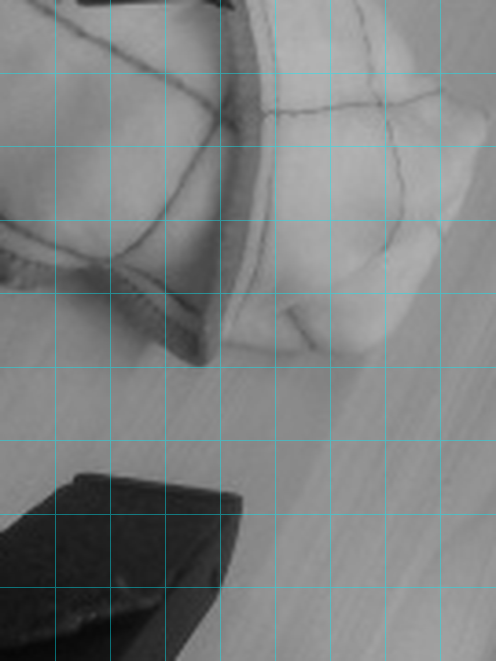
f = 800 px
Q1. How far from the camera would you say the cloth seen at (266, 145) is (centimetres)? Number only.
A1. 14.5

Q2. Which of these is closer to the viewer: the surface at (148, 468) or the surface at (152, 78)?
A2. surface at (152, 78)

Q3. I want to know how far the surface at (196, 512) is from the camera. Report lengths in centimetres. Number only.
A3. 9.9

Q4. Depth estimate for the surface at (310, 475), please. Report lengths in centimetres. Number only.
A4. 21.3

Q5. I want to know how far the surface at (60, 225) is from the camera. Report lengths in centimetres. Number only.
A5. 13.6

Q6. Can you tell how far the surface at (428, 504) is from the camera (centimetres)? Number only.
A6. 23.9

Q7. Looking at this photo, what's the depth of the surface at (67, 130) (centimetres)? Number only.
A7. 13.2

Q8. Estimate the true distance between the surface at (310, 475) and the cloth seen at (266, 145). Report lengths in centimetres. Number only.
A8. 9.8

